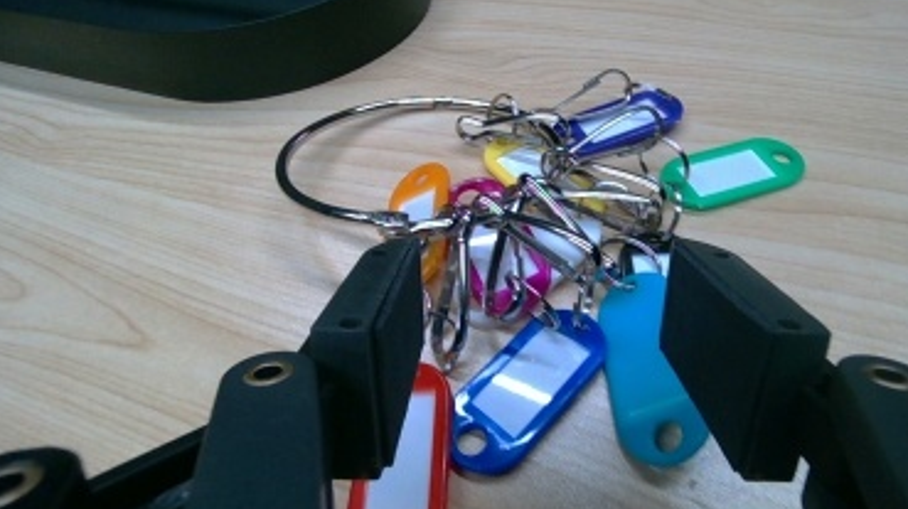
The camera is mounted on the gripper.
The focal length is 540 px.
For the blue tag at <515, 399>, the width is 2.1 centimetres.
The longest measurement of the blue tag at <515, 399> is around 4.7 centimetres.
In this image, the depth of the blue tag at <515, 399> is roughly 12.4 centimetres.
